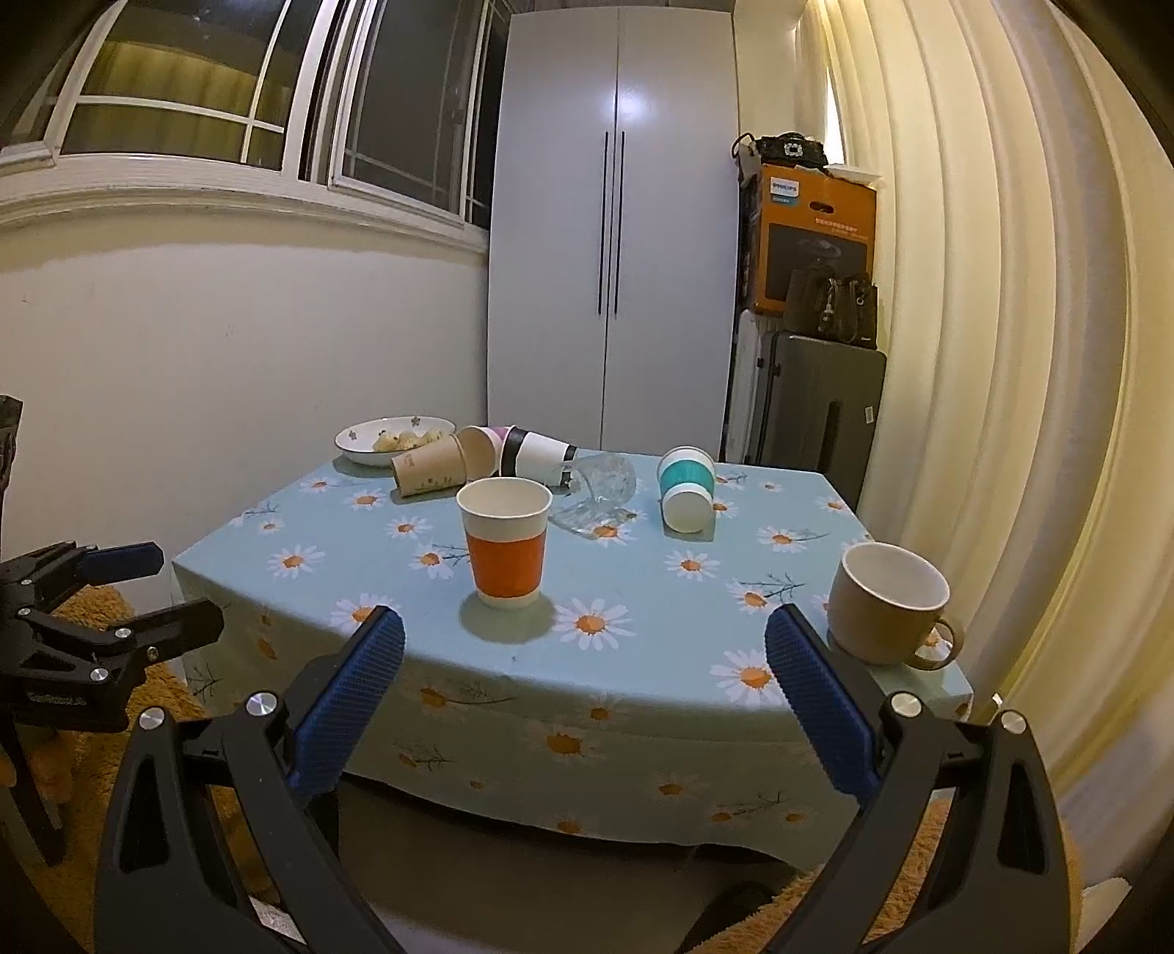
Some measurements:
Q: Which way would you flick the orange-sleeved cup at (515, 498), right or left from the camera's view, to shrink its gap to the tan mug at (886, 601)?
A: right
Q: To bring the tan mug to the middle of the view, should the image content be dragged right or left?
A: left
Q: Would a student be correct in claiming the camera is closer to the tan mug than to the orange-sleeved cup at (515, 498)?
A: yes
